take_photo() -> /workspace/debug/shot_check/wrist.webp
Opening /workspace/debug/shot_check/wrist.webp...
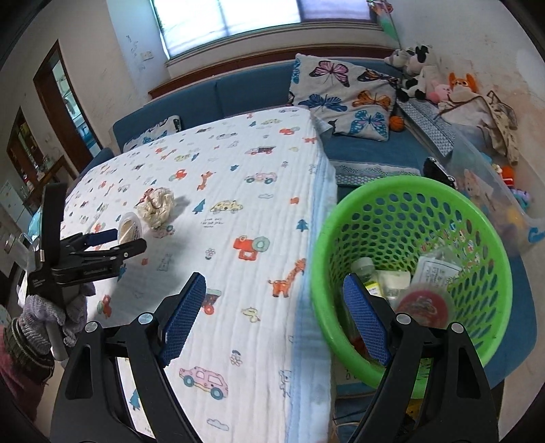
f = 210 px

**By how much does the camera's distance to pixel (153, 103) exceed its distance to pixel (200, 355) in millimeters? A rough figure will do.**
1007 mm

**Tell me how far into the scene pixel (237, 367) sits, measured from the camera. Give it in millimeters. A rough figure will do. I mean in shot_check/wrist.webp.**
153 mm

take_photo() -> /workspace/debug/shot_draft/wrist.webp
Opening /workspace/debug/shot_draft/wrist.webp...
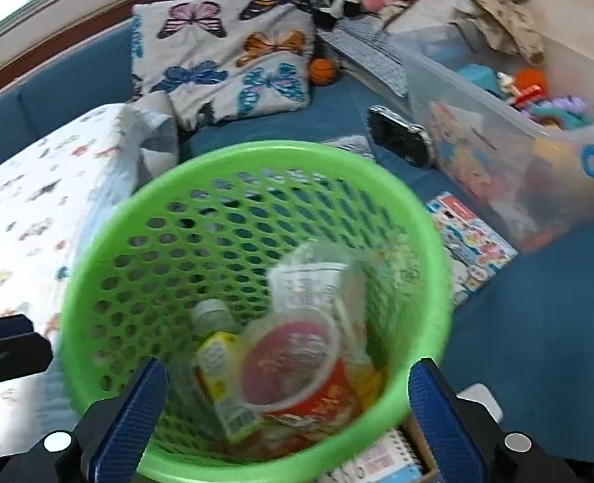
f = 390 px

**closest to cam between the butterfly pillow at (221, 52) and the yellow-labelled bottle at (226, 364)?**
The yellow-labelled bottle

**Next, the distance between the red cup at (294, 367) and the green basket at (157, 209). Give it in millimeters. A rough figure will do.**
181 mm

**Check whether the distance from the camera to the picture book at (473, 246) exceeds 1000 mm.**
No

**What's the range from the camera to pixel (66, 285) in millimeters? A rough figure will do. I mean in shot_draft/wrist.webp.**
272 mm

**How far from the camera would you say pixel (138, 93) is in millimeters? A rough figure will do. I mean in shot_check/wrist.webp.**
1209 mm

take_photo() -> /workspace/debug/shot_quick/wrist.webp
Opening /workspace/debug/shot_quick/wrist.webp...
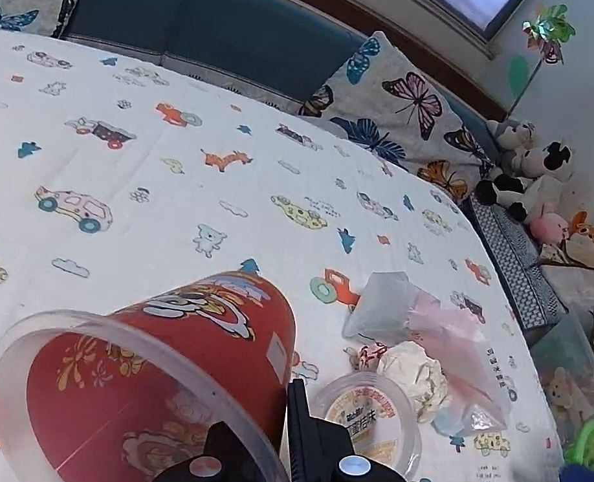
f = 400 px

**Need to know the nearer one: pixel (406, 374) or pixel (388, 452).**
Pixel (388, 452)

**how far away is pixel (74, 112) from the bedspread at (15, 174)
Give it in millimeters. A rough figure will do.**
92 mm

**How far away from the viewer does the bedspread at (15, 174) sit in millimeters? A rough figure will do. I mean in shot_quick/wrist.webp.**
207 mm

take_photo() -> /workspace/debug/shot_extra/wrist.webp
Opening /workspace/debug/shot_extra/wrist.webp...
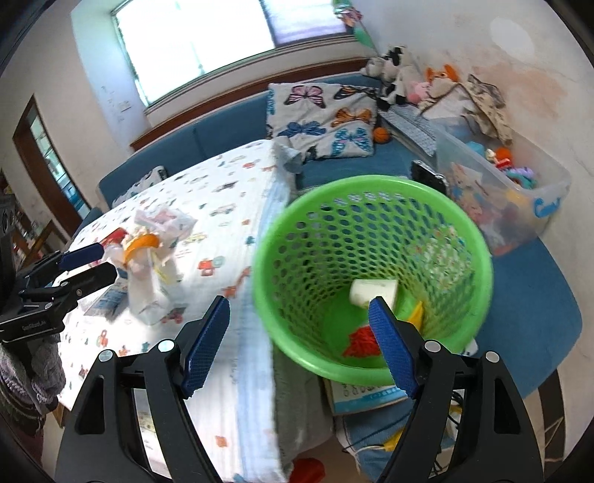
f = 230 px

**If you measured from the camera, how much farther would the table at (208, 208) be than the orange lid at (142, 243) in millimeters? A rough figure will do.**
107 mm

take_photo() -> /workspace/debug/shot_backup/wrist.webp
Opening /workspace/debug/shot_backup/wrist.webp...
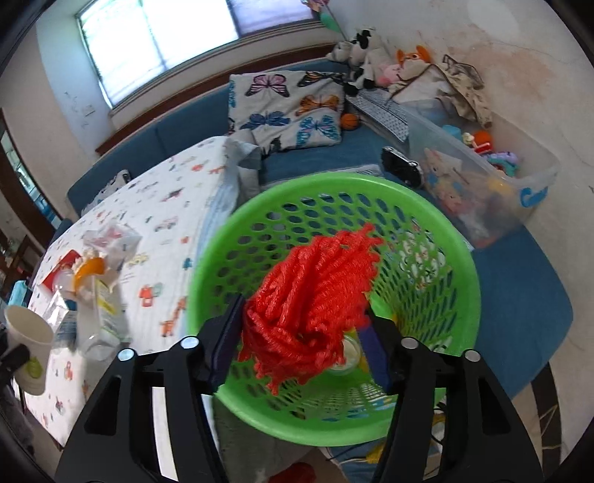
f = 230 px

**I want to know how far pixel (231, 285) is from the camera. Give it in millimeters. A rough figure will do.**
249 mm

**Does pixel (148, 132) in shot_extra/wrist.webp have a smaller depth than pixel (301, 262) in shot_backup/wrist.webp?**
No

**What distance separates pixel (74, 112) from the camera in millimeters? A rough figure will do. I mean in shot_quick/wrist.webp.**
276 mm

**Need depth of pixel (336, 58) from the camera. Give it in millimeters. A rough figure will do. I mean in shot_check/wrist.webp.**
988 mm

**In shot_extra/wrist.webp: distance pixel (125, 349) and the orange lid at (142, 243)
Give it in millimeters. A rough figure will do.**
166 mm

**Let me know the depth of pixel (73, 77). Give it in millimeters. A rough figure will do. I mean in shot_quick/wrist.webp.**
310 mm

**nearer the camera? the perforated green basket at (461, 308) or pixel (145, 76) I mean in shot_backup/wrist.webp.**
The perforated green basket at (461, 308)

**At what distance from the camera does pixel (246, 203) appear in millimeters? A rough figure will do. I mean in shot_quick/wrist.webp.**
299 mm

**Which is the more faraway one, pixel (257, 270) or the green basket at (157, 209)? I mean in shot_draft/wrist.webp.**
Pixel (257, 270)

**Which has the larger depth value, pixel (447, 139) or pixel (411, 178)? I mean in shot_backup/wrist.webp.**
Pixel (411, 178)

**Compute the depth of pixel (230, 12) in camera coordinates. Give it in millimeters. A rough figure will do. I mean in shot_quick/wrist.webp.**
973 mm

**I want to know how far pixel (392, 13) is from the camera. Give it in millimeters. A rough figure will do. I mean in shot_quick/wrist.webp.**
1613 mm

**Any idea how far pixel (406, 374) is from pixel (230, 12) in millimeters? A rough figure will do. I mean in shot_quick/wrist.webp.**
1082 mm

